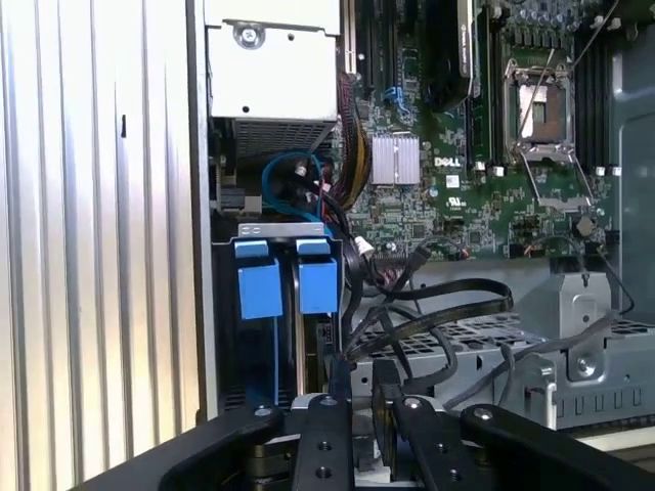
the seated disk near (x=316, y=282) to pixel (x=212, y=52) straight line: 12.2 cm
range to pixel (x=310, y=39): 19.8 cm
pixel (x=194, y=96) camera depth: 18.4 cm
the seated disk near (x=316, y=282) z distance from camera: 21.1 cm
pixel (x=381, y=24)/pixel (x=212, y=52) closer to camera: pixel (x=212, y=52)
pixel (x=250, y=381) range from camera: 31.1 cm
distant one of pixel (x=199, y=75), pixel (x=428, y=208): pixel (x=428, y=208)
